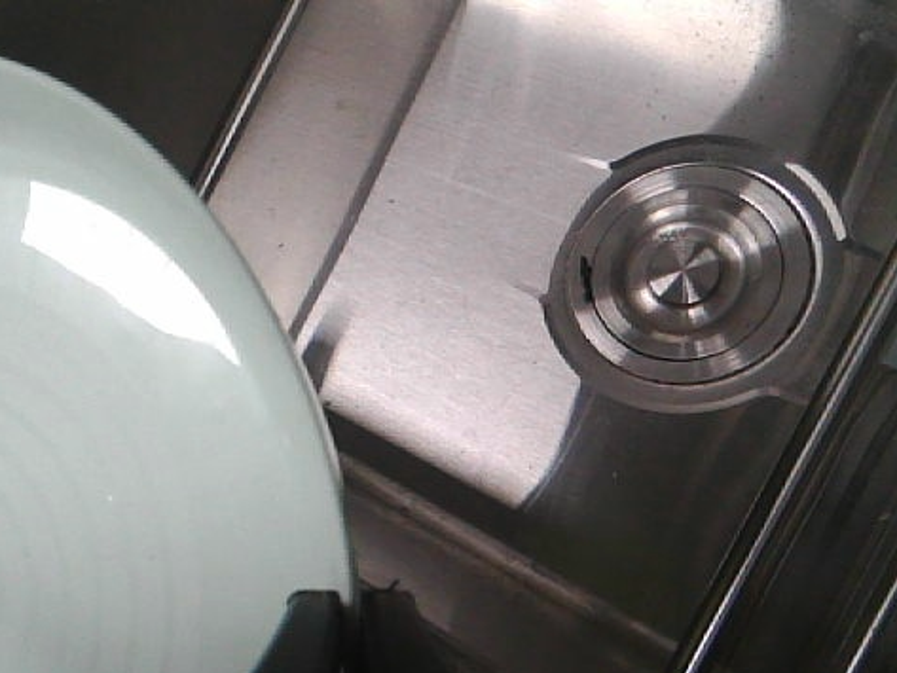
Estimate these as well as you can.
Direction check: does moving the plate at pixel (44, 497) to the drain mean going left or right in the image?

right

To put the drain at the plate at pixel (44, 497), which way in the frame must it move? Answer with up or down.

down

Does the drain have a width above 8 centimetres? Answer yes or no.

yes

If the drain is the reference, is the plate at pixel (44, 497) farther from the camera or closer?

closer

